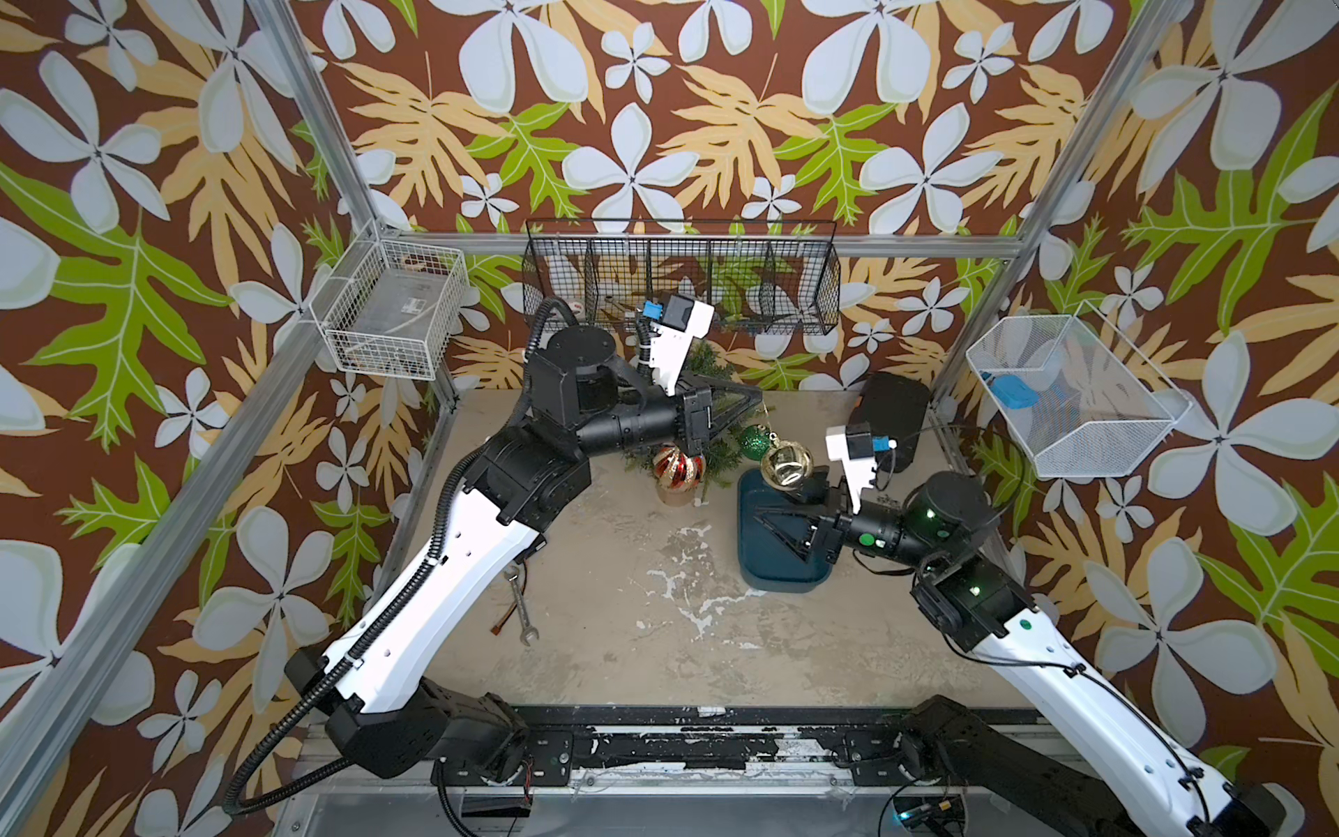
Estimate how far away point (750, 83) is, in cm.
76.7
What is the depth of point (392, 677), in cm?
38.6
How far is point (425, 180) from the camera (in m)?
0.882
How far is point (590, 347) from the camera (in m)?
0.417
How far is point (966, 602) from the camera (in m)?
0.500
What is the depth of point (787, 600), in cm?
91.3
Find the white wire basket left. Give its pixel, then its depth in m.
(394, 308), 0.874 m
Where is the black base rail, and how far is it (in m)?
(722, 744), 0.774 m
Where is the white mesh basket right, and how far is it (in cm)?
(1098, 410), 80.1 cm
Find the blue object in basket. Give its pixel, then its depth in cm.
(1012, 389), 88.0 cm
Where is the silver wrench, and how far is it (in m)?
(511, 573), 0.941 m
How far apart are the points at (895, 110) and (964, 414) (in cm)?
67.8
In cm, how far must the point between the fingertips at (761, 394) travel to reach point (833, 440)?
9.4
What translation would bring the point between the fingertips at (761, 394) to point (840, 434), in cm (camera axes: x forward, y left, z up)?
1.4, -8.5, -4.1
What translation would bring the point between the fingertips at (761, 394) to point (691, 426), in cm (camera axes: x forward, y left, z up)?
-6.1, 7.5, -3.5
